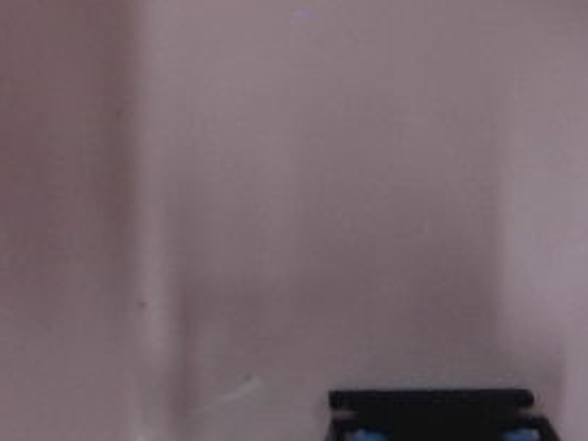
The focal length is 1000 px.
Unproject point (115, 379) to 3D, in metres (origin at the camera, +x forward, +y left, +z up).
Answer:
(0.158, 0.027, -0.024)

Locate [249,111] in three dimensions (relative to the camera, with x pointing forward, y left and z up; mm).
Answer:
(145, 6, 16)

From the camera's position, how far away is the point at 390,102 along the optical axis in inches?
5.70

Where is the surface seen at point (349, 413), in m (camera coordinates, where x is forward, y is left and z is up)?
(0.155, -0.008, -0.029)

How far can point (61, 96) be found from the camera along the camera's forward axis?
0.143 m

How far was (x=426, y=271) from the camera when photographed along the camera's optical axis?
0.503ft

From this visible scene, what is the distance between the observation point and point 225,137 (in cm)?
14.6

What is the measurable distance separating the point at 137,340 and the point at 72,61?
4.4 cm

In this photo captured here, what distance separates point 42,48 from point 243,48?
0.028 m

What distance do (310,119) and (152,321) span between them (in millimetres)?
39

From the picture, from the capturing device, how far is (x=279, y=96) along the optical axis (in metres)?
0.144

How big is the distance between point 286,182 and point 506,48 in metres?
0.037

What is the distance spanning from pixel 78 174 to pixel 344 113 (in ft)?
0.131

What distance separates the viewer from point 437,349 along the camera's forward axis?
6.20 inches

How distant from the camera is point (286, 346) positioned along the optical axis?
0.157 meters

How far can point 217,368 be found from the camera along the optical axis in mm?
158

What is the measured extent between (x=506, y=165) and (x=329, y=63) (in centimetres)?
3.0

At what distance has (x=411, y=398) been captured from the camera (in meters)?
0.157
